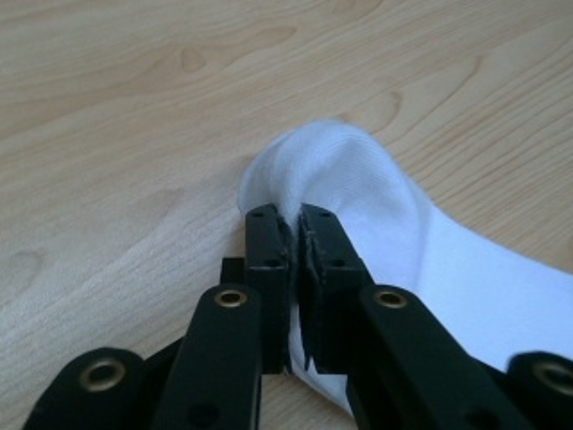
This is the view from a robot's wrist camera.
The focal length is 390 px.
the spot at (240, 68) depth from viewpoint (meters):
0.177
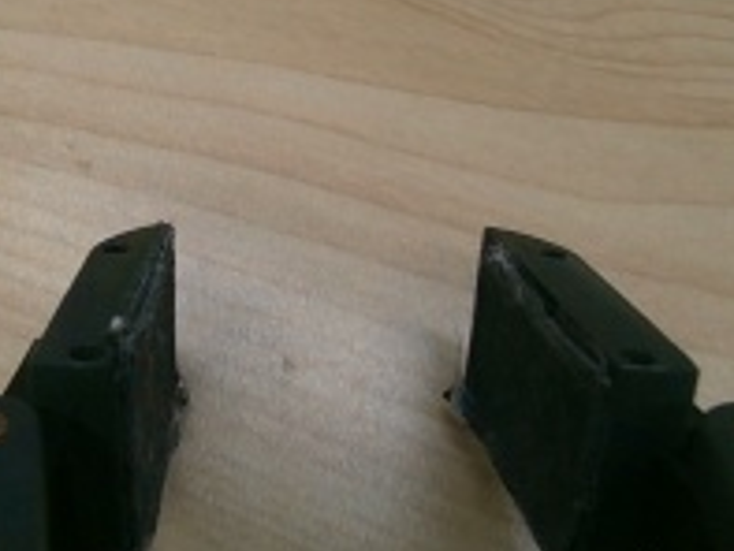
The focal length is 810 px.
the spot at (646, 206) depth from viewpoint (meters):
0.129
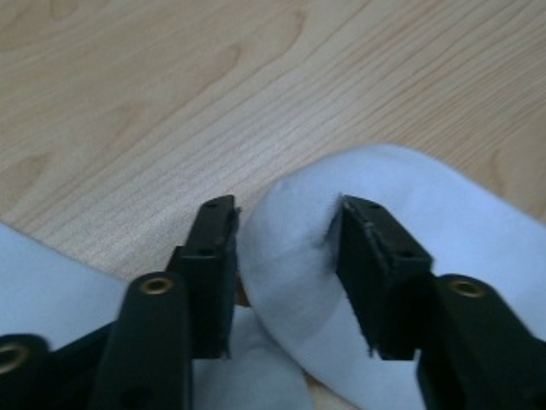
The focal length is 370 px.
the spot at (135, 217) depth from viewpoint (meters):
0.119
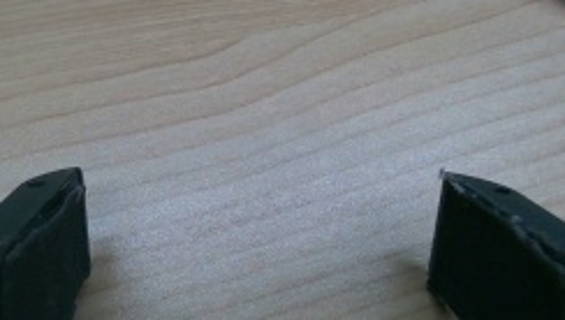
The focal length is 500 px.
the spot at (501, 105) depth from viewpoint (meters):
0.135
